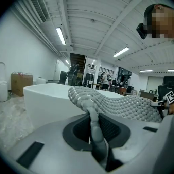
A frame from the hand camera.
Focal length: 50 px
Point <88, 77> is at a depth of 374 centimeters.
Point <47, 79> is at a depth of 344 centimeters.
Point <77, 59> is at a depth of 406 centimeters.
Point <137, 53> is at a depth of 165 centimeters.
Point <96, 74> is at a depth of 362 centimeters.
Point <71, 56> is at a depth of 388 centimeters.
